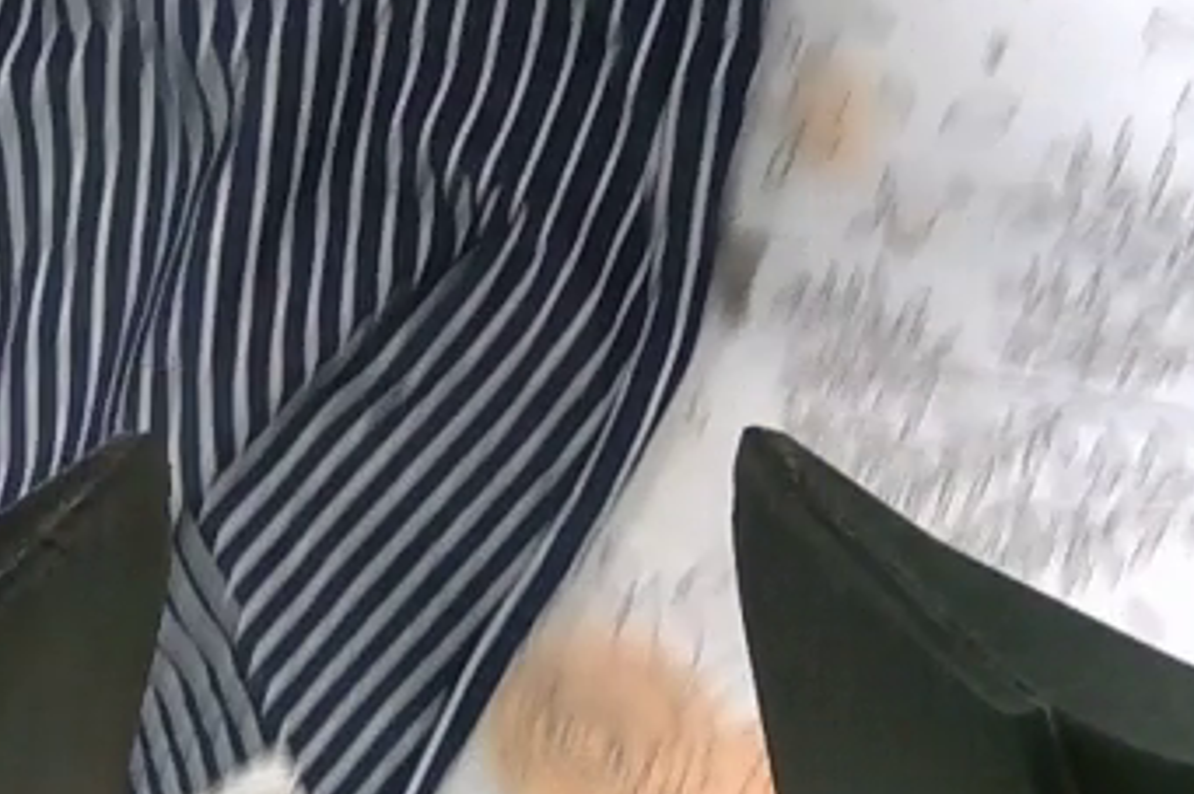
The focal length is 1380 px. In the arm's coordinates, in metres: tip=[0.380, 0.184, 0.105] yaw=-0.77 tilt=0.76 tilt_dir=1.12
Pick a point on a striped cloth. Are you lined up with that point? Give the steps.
Striped cloth: at (264, 113)
Spot straight below the gripper: (612, 317)
Gap right in the picture ≈ -0.063 m
Gap up in the picture ≈ 0.035 m
Picture right, in the arm's axes = (cos(yaw), sin(yaw)) = (cos(-0.77), sin(-0.77)) = (0.718, -0.696)
Picture up, in the arm's axes = (-sin(yaw), cos(yaw)) = (0.696, 0.718)
Move = gap right × picture right + gap up × picture up = -0.063 × (0.718, -0.696) + 0.035 × (0.696, 0.718) = (-0.021, 0.069) m
Goal = tip + move = (0.380, 0.184) + (-0.021, 0.069) = (0.359, 0.253) m
Distance to move = √((-0.021)² + 0.069²) = 0.072 m
Lined up (within 0.02 m)? 0.072 ≥ 0.02, so no
